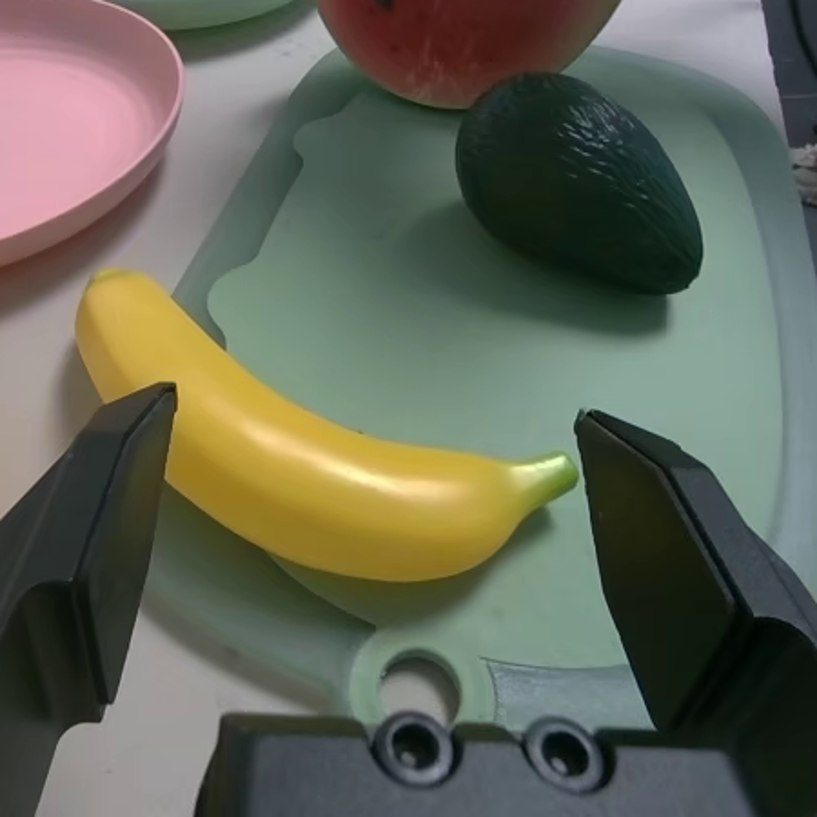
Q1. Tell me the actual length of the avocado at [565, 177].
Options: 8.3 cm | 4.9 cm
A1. 8.3 cm

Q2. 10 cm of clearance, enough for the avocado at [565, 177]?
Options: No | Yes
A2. Yes

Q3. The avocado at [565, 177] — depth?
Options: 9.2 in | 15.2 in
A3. 9.2 in

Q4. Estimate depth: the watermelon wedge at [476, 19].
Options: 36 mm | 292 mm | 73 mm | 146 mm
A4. 292 mm

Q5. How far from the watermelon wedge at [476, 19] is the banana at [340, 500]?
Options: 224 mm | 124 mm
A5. 224 mm

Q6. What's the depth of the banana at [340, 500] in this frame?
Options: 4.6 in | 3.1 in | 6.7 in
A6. 6.7 in

